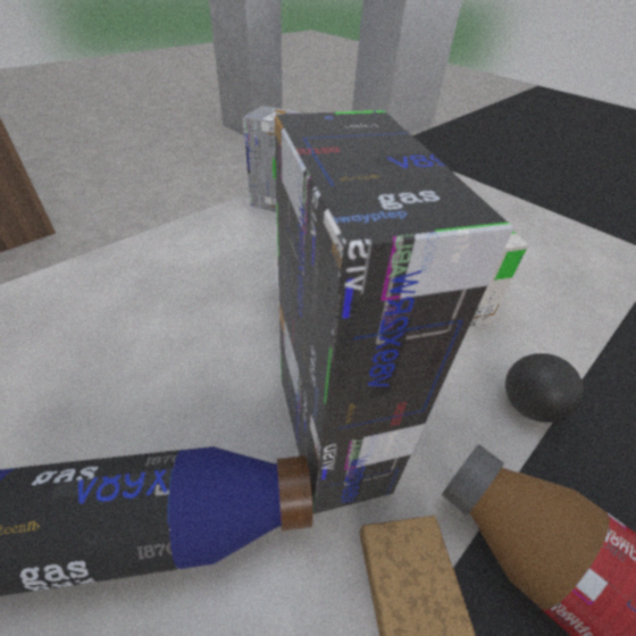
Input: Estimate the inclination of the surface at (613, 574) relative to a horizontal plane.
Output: approx. 20°
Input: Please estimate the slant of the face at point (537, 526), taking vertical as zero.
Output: approx. 54°
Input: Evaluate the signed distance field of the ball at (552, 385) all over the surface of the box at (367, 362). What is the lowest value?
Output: approx. 82 mm
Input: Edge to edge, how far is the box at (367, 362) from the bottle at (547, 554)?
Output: approx. 19 mm
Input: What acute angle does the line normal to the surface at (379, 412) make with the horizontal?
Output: approx. 0°
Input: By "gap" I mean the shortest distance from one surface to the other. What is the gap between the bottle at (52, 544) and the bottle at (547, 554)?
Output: approx. 61 mm
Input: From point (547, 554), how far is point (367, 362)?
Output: approx. 109 mm
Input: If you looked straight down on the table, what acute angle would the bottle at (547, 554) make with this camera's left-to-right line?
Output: approx. 45°
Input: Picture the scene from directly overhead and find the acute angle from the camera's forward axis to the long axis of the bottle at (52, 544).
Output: approx. 79°
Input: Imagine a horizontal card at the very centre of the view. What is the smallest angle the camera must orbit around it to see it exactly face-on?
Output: approx. 46°
